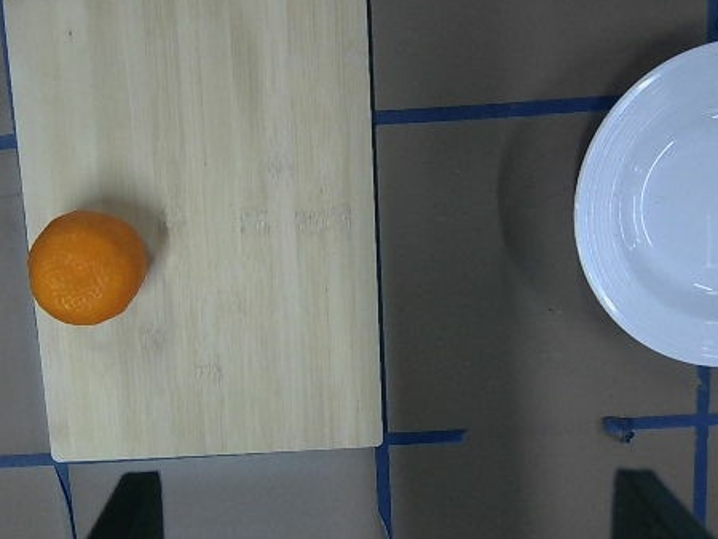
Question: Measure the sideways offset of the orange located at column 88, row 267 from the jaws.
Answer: 15.7 centimetres left.

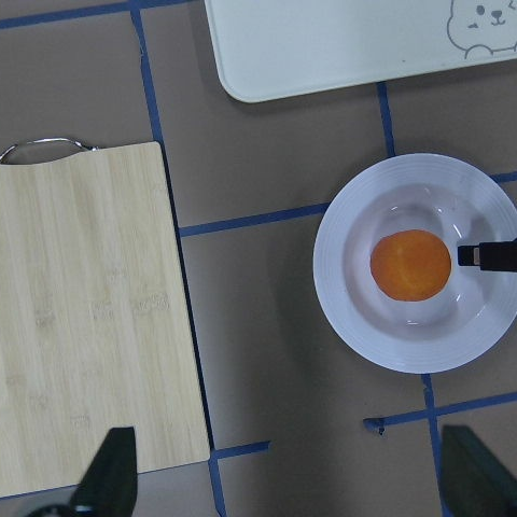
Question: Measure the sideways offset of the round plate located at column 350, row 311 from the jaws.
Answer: 9.2 centimetres right.

